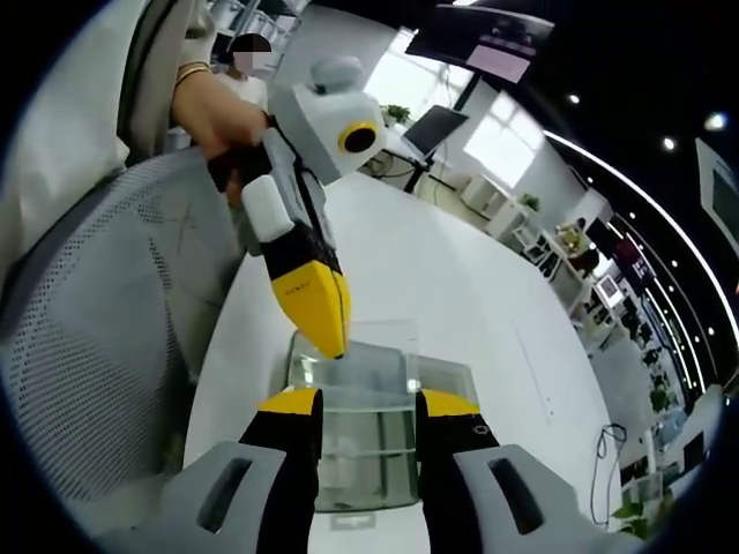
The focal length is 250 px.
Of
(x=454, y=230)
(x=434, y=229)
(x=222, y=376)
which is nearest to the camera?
(x=222, y=376)

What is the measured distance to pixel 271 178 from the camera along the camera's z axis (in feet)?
0.343

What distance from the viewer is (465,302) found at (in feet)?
1.548

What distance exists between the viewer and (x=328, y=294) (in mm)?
111

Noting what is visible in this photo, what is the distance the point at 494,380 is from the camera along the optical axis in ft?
1.157

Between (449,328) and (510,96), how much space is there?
5.560 meters

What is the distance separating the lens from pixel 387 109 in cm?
262.7

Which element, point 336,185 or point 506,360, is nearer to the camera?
point 506,360

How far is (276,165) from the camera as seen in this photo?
107mm

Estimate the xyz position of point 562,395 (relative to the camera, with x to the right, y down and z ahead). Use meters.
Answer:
(0.479, 0.282, 0.415)

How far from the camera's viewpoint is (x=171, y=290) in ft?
0.614

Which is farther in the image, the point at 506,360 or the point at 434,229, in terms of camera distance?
the point at 434,229

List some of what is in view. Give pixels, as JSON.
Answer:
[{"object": "clear divider", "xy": [381, 337]}]

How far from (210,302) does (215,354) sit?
0.249 feet

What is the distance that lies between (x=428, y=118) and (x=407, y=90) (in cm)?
386.8

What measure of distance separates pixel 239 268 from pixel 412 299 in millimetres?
272

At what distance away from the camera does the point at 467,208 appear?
430.6cm

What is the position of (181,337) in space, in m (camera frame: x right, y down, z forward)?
(-0.202, 0.060, 0.200)
